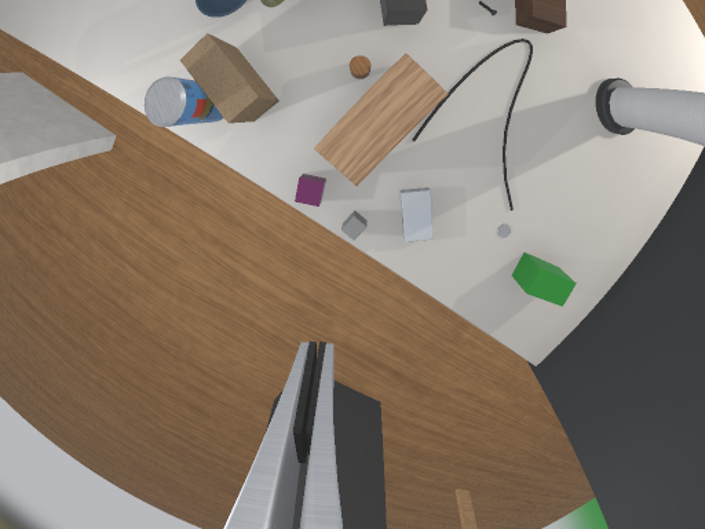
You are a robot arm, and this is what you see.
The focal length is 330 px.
The difference in camera distance, the cube at pixel (310, 189) minus the cylinder at pixel (360, 66), is 7.1 cm.
In camera coordinates, the box at pixel (229, 80) has a depth of 29.0 cm.
The range from the camera to the can at pixel (178, 104) is 26.3 cm.
The block at pixel (380, 119) is at a depth of 32.2 cm.
The actual distance between pixel (639, 84) and the can at pixel (178, 104) is close to 65.7 cm.
